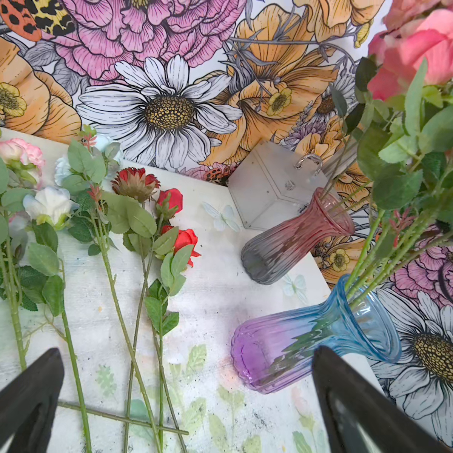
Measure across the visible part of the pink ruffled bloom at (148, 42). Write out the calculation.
Physical span ≈ 27.3 cm
Endpoints: (53, 42), (223, 42)
Apparent span = 223 - 53 = 170 px
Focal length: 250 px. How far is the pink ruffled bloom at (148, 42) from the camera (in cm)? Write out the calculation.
Depth = focal length * physical span / apparent span = 250 * 27.3 / 170 = 40.1 cm
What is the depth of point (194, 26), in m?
0.416
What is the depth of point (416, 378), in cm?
60.9
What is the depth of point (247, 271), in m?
0.581
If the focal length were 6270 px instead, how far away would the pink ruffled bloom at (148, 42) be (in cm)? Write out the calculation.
Depth = focal length * physical span / apparent span = 6270 * 27.3 / 170 = 1006.9 cm
